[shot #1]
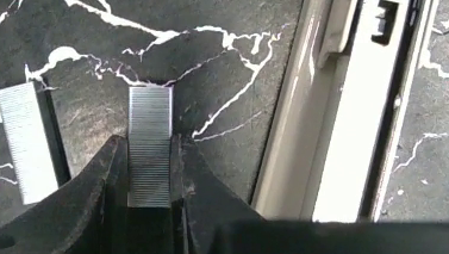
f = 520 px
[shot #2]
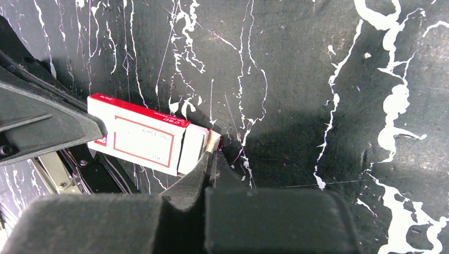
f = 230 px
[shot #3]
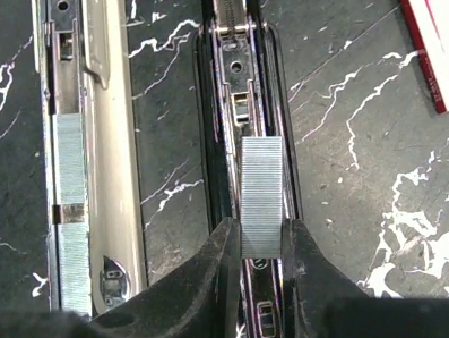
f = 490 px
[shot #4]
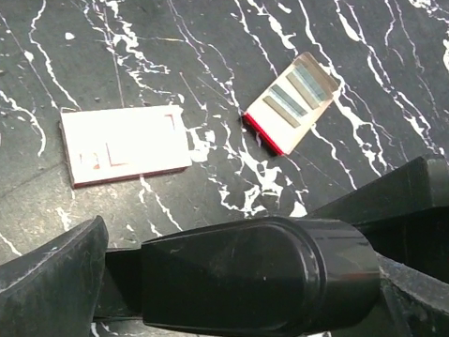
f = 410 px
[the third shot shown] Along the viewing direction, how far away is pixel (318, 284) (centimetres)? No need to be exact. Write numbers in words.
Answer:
nine centimetres
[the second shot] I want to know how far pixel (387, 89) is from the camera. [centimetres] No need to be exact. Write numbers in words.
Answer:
ten centimetres
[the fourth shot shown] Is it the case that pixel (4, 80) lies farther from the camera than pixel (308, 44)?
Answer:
no
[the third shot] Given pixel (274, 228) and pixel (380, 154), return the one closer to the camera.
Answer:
pixel (274, 228)
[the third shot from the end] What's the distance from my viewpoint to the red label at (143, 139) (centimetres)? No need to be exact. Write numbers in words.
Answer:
fifteen centimetres
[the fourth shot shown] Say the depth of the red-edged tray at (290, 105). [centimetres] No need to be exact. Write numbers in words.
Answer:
twenty-nine centimetres
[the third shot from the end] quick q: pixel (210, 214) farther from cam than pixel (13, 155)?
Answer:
no
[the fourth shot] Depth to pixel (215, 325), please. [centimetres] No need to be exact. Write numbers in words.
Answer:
ten centimetres
